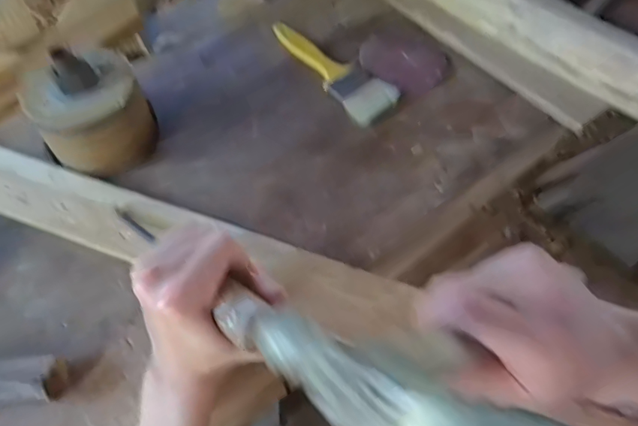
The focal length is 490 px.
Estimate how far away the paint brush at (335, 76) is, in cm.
53.6
